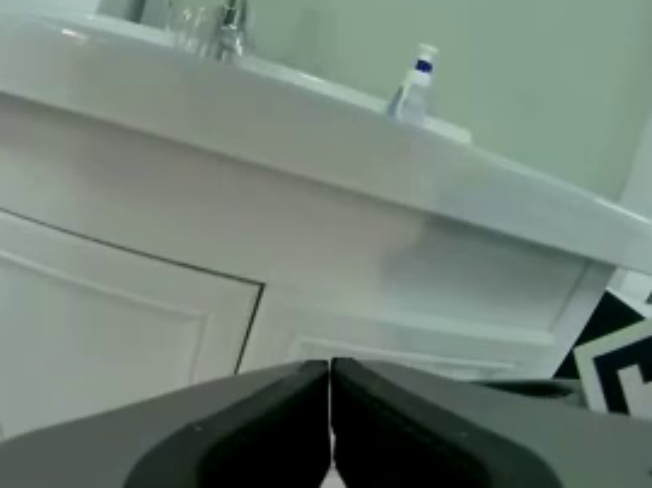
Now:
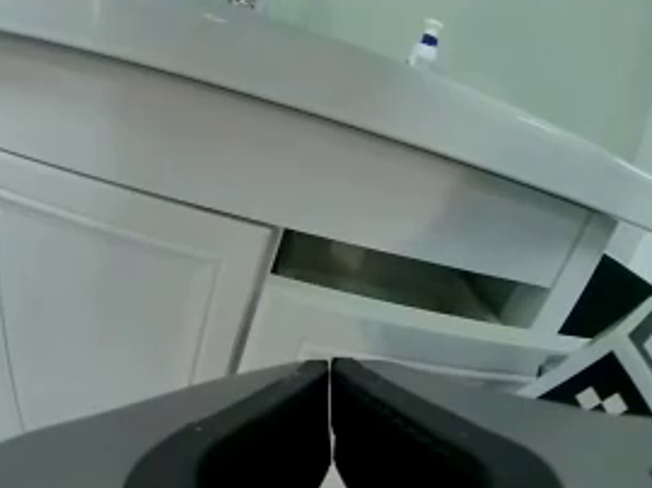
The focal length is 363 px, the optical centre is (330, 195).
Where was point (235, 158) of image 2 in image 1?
[218, 216]
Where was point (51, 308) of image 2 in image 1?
[36, 356]
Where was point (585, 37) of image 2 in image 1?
[578, 56]
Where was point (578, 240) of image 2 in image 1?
[576, 286]
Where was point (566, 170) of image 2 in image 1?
[562, 223]
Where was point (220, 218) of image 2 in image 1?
[205, 275]
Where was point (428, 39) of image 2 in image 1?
[422, 65]
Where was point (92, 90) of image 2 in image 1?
[68, 145]
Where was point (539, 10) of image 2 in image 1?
[532, 31]
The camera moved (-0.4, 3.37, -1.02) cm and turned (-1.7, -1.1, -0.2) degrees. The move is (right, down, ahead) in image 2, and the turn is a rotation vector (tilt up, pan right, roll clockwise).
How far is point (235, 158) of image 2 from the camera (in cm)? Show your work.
Same point in image 1: (218, 216)
Lens distortion: small
Without the rotation = (218, 216) rotated by (1.7, 1.1, 0.2) degrees = (226, 205)
Shift in y = 205 - 158 = 47 px
Pixels from centre = 205 - 195 = 10 px
Depth = (focal length × move down - pixels from centre × move ahead) / shift = (363 × 3.37 - 10 × (-1.02)) / 47 = (1223.31 - (-10.2)) / 47 = 1233.51 / 47 = 26.2 cm
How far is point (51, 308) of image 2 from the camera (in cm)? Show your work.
Same point in image 1: (36, 356)
Lens distortion: too large to triangulate
Depth by eye ≈ 28.1 cm
